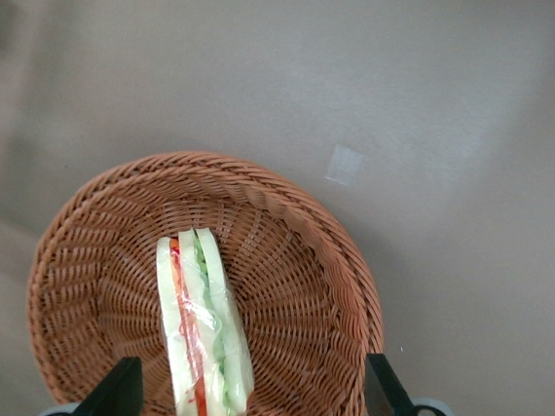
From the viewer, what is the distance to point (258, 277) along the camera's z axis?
0.333m

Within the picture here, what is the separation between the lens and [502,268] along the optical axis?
32.6 centimetres

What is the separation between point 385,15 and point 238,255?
0.233 meters

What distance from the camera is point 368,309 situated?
285mm

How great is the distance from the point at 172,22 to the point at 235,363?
0.920 ft

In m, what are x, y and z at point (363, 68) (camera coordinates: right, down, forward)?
(0.072, -0.115, 0.316)

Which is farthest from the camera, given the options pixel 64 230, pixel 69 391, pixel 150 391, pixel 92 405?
pixel 150 391

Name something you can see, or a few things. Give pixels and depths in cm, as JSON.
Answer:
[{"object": "basket", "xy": [307, 275], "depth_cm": 33.0}, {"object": "sandwich", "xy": [203, 332], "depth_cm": 26.1}]

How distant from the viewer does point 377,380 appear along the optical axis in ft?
0.385

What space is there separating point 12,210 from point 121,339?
0.539 ft

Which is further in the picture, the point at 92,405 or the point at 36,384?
the point at 36,384

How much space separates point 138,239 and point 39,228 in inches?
4.25

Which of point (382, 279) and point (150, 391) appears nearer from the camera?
point (382, 279)

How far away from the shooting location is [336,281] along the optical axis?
0.312 metres

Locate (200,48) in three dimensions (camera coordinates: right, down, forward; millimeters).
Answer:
(-66, -136, 328)

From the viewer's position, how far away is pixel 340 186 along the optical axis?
331 millimetres

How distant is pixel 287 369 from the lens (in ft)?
1.126

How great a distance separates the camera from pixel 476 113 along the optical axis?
312mm
